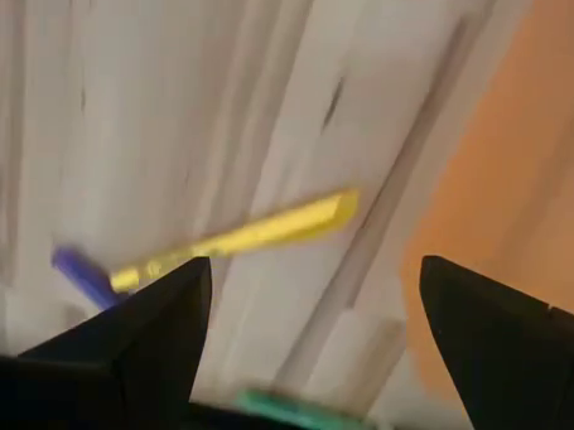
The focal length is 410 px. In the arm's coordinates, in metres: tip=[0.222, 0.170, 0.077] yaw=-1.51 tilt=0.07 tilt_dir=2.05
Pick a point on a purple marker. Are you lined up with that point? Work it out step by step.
Purple marker: pixel (78, 269)
Going straight down, the gripper lands at: (318, 175)
Offset right in the picture: about -0.125 m
Offset up in the picture: about -0.051 m
Picture right, in the arm's axes = (cos(yaw), sin(yaw)) = (cos(-1.51), sin(-1.51)) = (0.061, -0.998)
Picture up, in the arm's axes = (-sin(yaw), cos(yaw)) = (0.998, 0.061)
Move = offset right * picture right + offset up * picture up = -0.125 * (0.061, -0.998) + (-0.051) * (0.998, 0.061) = (-0.059, 0.122) m
New position = tip + move = (0.222, 0.170) + (-0.059, 0.122) = (0.163, 0.292) m
Length of the move = sqrt((-0.059)^2 + 0.122^2) = 0.136 m
Lined up (within 0.02 m)? 0.136 >= 0.02, so no
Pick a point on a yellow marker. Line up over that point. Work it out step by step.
Yellow marker: pixel (242, 238)
Going straight down, the gripper lands at: (318, 175)
Offset right in the picture: about -0.037 m
Offset up in the picture: about -0.033 m
Picture right, in the arm's axes = (cos(yaw), sin(yaw)) = (cos(-1.51), sin(-1.51)) = (0.061, -0.998)
Picture up, in the arm's axes = (-sin(yaw), cos(yaw)) = (0.998, 0.061)
Move = offset right * picture right + offset up * picture up = -0.037 * (0.061, -0.998) + (-0.033) * (0.998, 0.061) = (-0.035, 0.035) m
New position = tip + move = (0.222, 0.170) + (-0.035, 0.035) = (0.187, 0.205) m
Length of the move = sqrt((-0.035)^2 + 0.035^2) = 0.049 m
Lined up to begin with (within 0.02 m)? 0.049 >= 0.02, so no
